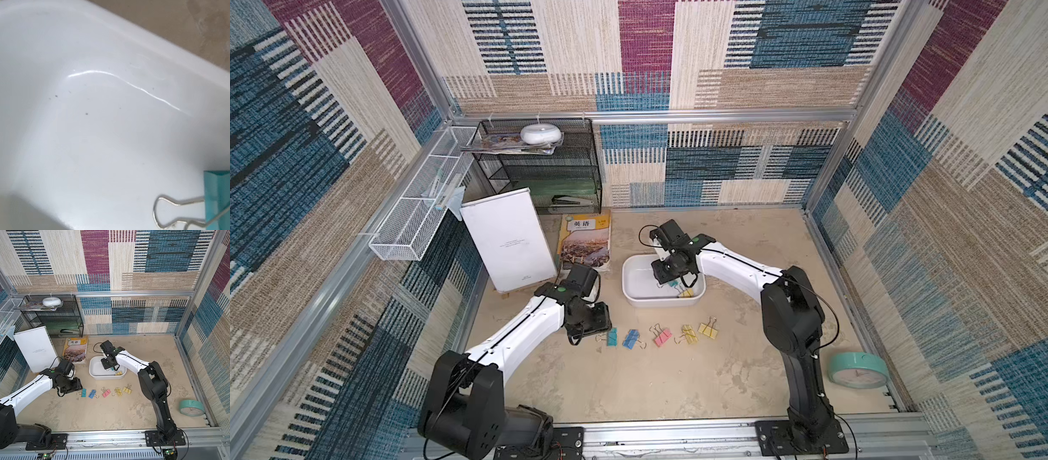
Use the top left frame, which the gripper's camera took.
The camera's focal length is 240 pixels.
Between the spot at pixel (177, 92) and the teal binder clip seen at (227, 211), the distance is 0.075 m.
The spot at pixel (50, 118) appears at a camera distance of 0.176 m.
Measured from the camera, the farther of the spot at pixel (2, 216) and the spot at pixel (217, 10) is the spot at pixel (2, 216).
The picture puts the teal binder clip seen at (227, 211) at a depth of 0.132 m.
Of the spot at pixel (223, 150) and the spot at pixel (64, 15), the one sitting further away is the spot at pixel (223, 150).
